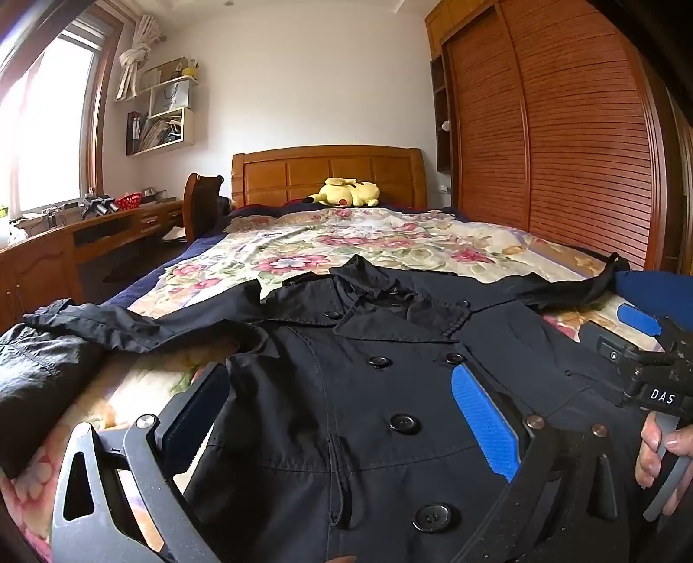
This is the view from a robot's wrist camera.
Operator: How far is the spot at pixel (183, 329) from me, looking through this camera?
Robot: roughly 12.6 inches
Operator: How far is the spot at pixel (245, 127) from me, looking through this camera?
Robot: roughly 62.8 inches
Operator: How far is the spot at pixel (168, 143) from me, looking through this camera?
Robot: roughly 54.4 inches
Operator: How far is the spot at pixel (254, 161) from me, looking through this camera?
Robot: roughly 64.7 inches
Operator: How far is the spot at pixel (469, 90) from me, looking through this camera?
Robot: roughly 45.2 inches
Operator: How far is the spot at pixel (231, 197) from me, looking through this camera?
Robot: roughly 65.7 inches
